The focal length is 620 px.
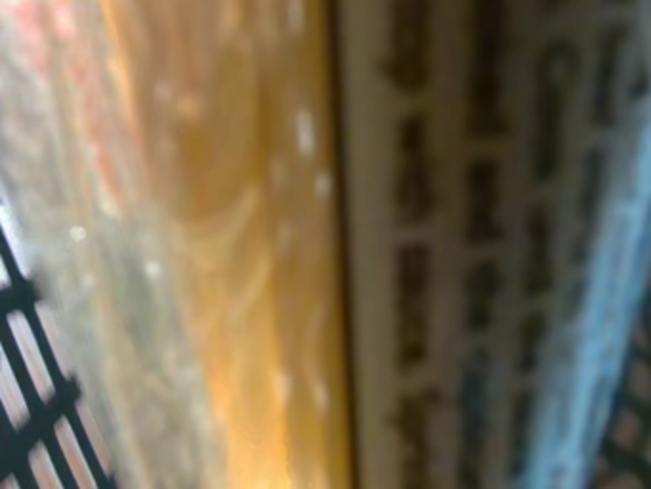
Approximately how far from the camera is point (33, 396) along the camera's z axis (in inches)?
7.07

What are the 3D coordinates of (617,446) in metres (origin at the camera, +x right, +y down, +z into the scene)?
(0.146, 0.101, 0.305)

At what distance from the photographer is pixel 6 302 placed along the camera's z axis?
182 millimetres

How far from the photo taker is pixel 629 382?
31.8cm

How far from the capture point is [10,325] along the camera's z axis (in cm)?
18.0

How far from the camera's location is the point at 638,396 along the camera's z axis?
0.313m

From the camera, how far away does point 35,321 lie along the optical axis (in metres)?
0.195

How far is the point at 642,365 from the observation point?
1.014ft

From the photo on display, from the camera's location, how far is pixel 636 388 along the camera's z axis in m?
0.315

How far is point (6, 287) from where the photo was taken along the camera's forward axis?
0.184 m
